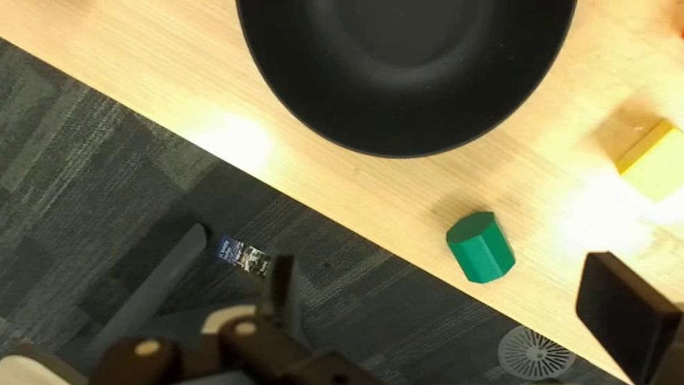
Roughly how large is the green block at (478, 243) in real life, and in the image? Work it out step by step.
Actual size: about 4.9 cm
Opposite edges: (464, 217), (496, 278)
Size in pixels = sqrt((496 - 464)^2 + (278 - 217)^2) = 69 px
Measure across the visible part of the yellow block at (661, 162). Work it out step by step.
Actual size: about 3.7 cm
Opposite edges: (641, 140), (682, 184)
Size in pixels = sqrt((682 - 641)^2 + (184 - 140)^2) = 60 px
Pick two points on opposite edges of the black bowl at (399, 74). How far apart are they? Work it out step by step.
Actual size: about 14.8 cm
Opposite edges: (265, 78), (541, 78)
Size in pixels = 541 - 265 = 276 px
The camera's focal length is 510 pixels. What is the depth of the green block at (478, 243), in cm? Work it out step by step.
Depth = focal length * actual size / size in pixels = 510 * 4.9 / 69 = 36.2 cm
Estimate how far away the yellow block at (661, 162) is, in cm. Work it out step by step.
Depth = focal length * actual size / size in pixels = 510 * 3.7 / 60 = 31.4 cm
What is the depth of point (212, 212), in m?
1.433
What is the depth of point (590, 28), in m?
0.309
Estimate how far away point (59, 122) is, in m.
1.361
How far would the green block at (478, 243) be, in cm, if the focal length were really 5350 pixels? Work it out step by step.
Depth = focal length * actual size / size in pixels = 5350 * 4.9 / 69 = 379.9 cm
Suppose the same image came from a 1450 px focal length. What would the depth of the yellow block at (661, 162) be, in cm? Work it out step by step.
Depth = focal length * actual size / size in pixels = 1450 * 3.7 / 60 = 89.4 cm
